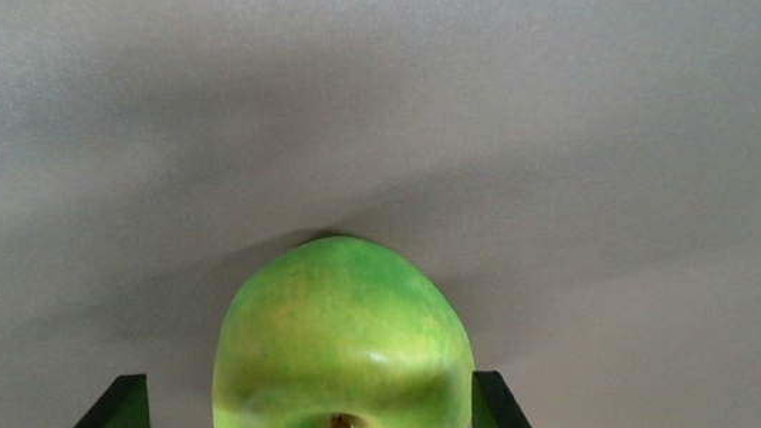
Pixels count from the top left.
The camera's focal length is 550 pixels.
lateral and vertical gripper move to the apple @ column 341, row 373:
0.9 centimetres to the right, 1.3 centimetres up
